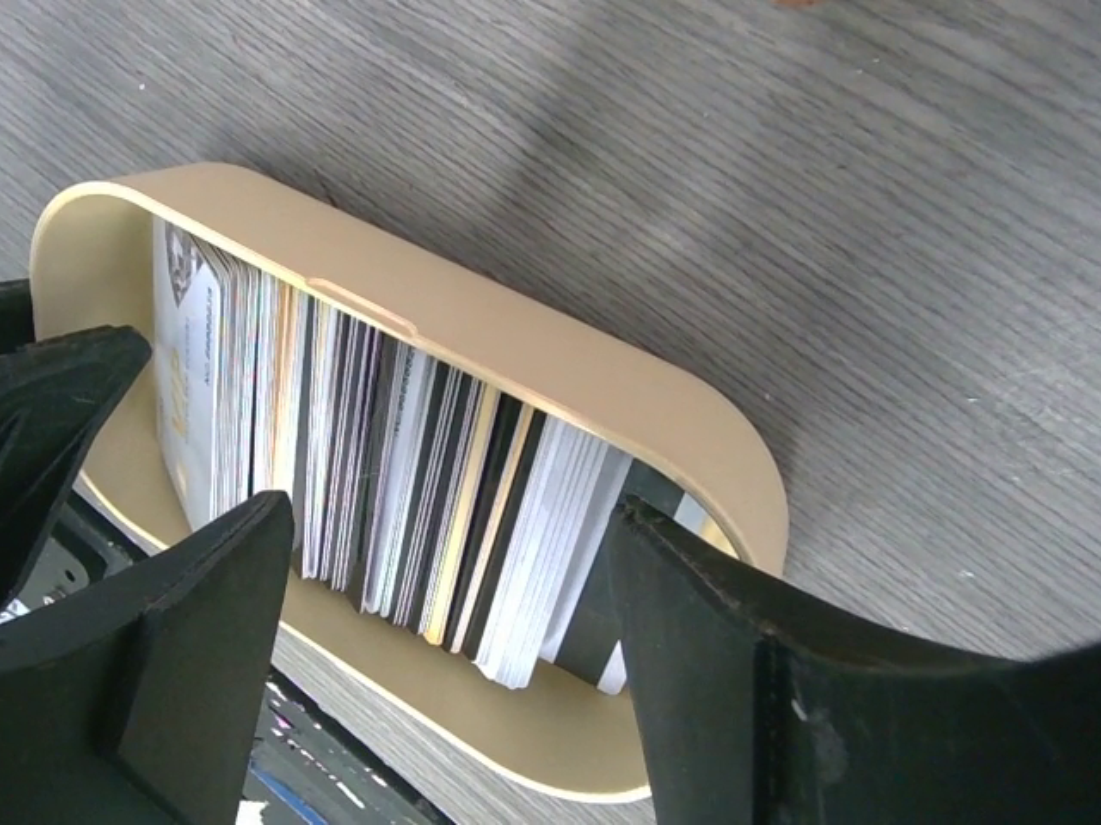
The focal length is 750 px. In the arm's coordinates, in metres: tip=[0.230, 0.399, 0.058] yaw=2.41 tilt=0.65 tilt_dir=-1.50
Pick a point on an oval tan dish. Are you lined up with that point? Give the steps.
Oval tan dish: at (551, 734)
Spot straight below the gripper: (477, 479)
Error right in the image ≈ 0.020 m
Error up in the image ≈ -0.070 m
Image right, in the arm's axes = (cos(yaw), sin(yaw)) = (cos(2.41), sin(2.41)) = (-0.744, 0.668)
Image up, in the arm's axes = (-sin(yaw), cos(yaw)) = (-0.668, -0.744)
Move = error right × image right + error up × image up = 0.020 × (-0.744, 0.668) + (-0.070) × (-0.668, -0.744) = (0.032, 0.065) m
Target = tip + move = (0.230, 0.399) + (0.032, 0.065) = (0.262, 0.464) m
Length of the move = √(0.032² + 0.065²) = 0.072 m
Lined up (within 0.02 m)? 0.072 ≥ 0.02, so no
